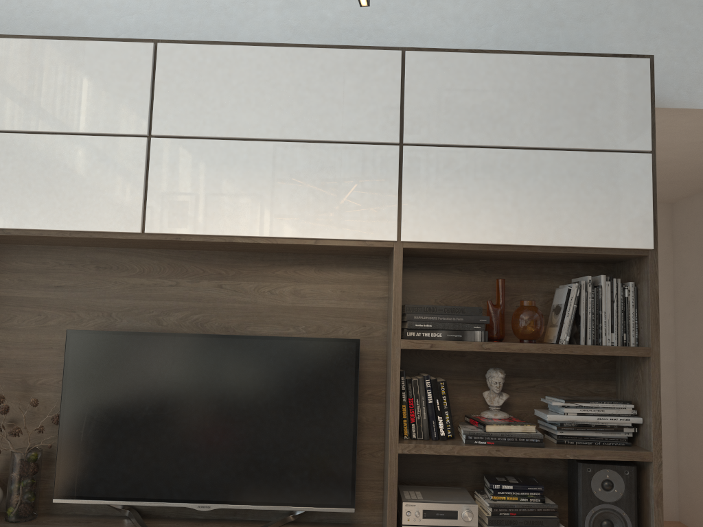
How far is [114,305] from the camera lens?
2.67 meters

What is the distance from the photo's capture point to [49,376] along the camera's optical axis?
2.64m

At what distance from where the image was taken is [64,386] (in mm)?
2503

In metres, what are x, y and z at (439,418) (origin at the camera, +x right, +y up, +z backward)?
(0.35, -0.61, -2.40)

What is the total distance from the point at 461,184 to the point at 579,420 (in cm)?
103

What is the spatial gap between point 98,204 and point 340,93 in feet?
3.44

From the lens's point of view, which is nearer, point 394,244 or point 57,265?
point 394,244

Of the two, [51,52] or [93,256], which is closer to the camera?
[51,52]

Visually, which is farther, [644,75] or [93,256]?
[93,256]

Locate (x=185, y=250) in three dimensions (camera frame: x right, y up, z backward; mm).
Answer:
(-735, 56, -2700)

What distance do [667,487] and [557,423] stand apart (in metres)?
2.81

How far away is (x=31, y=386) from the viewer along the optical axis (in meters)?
2.64

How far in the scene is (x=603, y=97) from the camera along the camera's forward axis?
2.43 metres

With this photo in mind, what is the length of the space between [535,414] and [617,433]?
0.31 metres

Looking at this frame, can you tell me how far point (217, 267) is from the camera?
269cm

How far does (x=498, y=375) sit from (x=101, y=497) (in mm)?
1684

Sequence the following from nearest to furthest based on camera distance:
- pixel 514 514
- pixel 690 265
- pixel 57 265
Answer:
pixel 514 514, pixel 57 265, pixel 690 265

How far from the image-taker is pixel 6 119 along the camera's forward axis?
95.2 inches

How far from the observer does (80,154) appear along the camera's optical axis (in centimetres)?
240

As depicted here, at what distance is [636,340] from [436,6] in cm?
173

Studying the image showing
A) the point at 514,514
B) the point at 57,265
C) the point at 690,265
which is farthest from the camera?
the point at 690,265

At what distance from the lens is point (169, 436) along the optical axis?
2.48 metres

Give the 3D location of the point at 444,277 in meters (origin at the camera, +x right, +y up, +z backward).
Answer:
(0.41, -0.06, -2.69)
